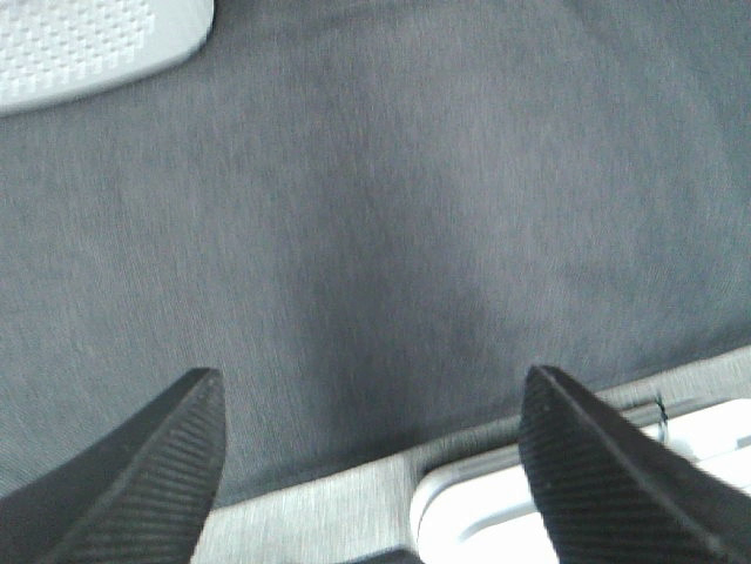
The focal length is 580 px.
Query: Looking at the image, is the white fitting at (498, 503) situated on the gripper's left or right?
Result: Right
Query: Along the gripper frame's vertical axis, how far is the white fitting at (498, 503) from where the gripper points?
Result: 6.7 inches down
